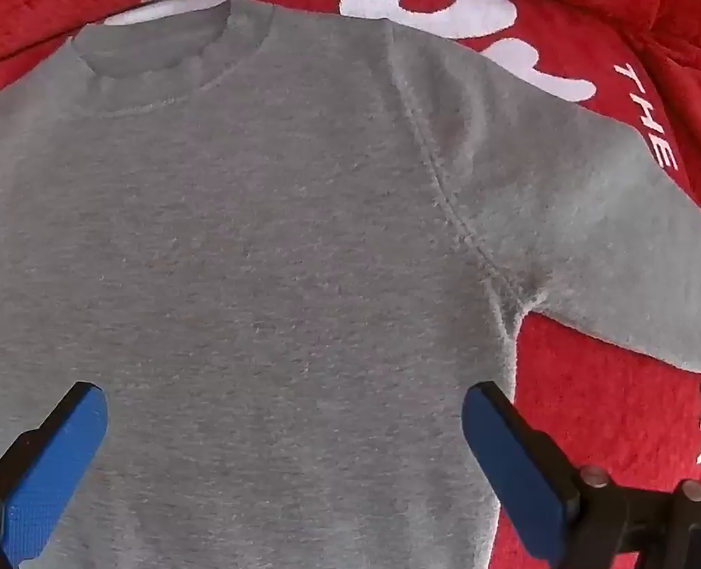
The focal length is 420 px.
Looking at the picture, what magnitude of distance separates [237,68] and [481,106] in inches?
6.02

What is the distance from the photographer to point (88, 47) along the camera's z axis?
0.23 metres

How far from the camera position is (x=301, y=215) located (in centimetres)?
21.6

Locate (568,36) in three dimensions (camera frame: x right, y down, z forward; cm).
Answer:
(18.8, -19.4, 26.6)

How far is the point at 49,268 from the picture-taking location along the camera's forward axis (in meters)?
0.21

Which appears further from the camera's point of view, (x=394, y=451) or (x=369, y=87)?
(x=369, y=87)

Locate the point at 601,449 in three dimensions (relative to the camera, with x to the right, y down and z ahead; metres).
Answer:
(0.157, 0.101, 0.210)

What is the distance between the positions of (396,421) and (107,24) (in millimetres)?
340

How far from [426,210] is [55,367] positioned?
228 mm

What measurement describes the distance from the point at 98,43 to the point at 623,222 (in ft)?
1.27

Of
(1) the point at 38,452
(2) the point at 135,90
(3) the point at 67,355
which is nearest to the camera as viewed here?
(1) the point at 38,452

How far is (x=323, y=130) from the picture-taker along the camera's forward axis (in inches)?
8.86

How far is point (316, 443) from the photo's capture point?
198mm

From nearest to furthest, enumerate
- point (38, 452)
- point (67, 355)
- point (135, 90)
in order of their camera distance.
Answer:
1. point (38, 452)
2. point (67, 355)
3. point (135, 90)

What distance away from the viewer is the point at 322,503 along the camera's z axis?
0.636 feet

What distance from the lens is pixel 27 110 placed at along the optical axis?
0.22 metres

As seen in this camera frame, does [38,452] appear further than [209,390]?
No

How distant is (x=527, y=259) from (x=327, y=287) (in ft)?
0.36

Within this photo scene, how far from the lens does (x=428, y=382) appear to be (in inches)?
8.04

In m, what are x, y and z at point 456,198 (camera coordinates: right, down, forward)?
(0.058, -0.045, 0.219)

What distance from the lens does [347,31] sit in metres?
0.24

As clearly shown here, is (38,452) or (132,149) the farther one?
(132,149)

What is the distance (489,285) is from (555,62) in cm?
18.9
